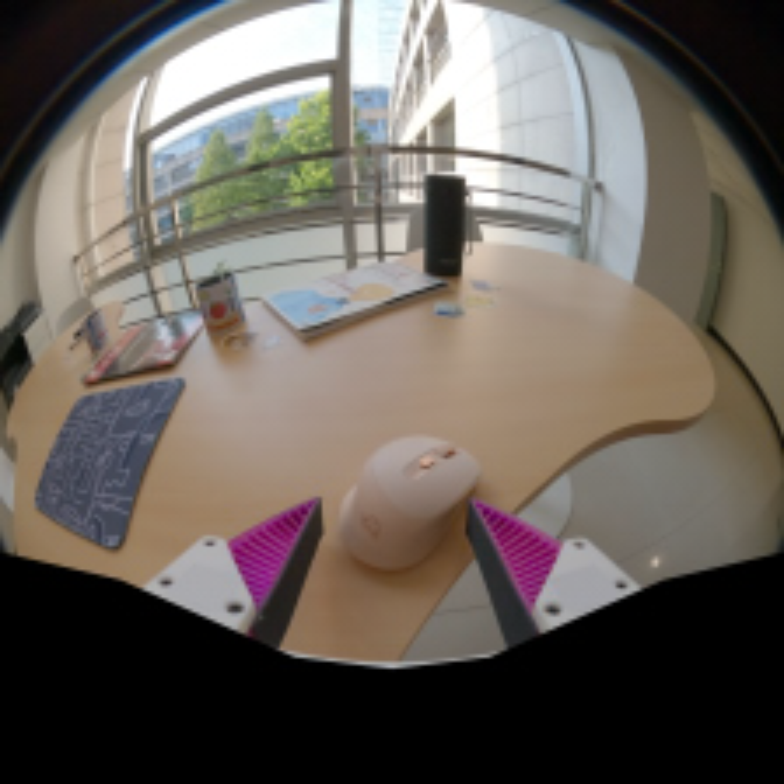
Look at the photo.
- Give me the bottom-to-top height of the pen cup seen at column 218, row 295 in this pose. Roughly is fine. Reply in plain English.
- It stands 0.09 meters high.
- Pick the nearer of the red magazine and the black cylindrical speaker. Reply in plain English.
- The red magazine is nearer the lens.
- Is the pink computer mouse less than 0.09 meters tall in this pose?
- yes
